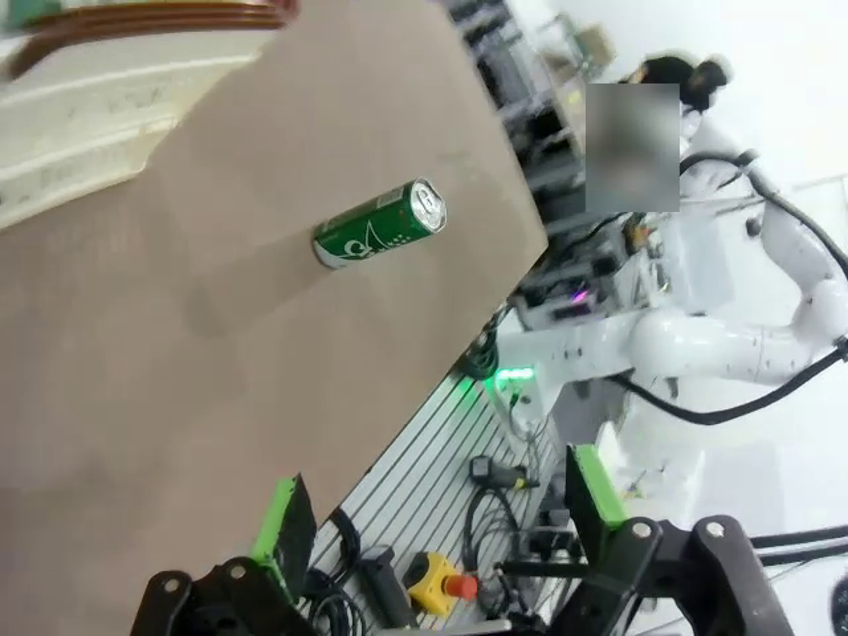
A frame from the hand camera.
* **the green can width estimate:** 1.8 inches.
